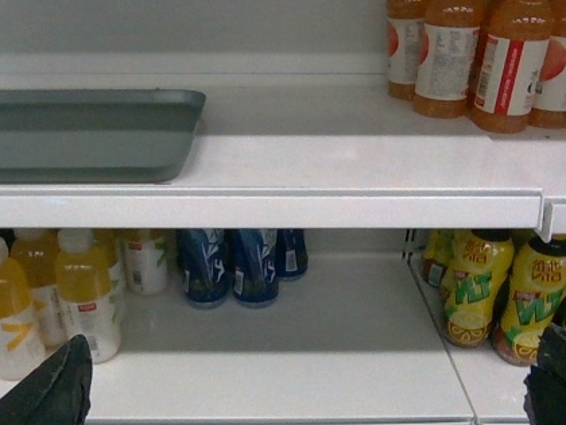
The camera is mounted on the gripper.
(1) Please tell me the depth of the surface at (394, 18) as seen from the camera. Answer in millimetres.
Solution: ~684 millimetres
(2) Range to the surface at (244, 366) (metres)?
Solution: ~0.698 metres
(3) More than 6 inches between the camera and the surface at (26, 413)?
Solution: Nope
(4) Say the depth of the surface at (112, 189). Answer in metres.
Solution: ~0.474 metres
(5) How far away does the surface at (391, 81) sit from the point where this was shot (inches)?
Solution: ~28.7 inches
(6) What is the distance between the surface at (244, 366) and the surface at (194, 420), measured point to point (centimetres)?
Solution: ~10.4 centimetres
